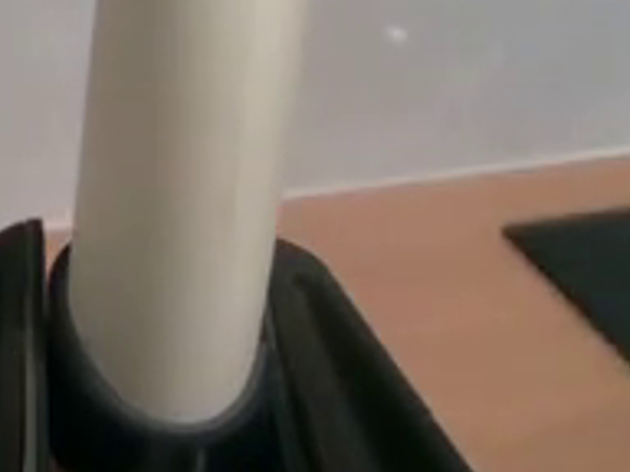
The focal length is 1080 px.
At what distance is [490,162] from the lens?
87.6 cm

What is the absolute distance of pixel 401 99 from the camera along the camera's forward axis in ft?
2.643

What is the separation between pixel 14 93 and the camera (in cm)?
66.5

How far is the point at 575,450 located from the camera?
577mm

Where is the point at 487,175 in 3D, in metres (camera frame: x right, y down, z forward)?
(0.125, -0.045, 0.871)

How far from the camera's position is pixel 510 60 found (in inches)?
32.61

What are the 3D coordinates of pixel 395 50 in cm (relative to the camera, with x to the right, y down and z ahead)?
(5.0, -12.7, 77.8)

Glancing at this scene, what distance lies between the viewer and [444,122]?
2.741 ft

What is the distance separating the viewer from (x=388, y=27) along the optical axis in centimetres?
76.8

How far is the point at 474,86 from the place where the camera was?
0.828m

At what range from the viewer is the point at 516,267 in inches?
29.04
